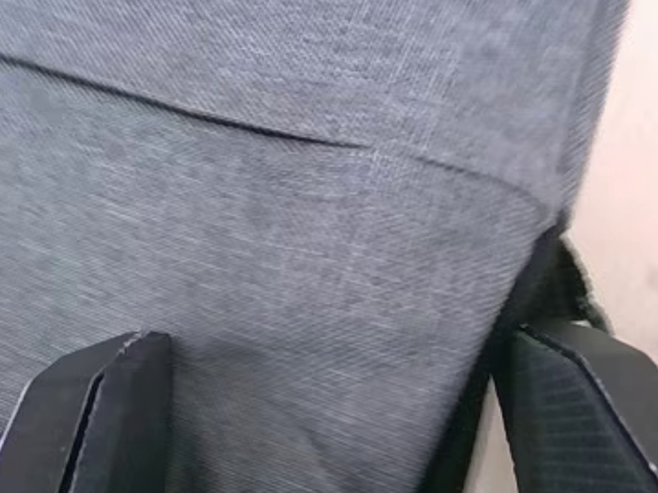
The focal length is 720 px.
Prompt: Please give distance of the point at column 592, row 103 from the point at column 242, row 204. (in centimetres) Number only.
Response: 5.0

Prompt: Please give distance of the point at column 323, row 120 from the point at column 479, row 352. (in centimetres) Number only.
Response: 3.6

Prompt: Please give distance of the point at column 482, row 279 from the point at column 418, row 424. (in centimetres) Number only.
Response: 1.9

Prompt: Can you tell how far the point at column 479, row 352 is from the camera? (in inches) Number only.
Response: 3.5

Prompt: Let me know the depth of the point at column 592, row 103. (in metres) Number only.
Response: 0.103

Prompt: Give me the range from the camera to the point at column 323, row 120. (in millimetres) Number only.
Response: 97

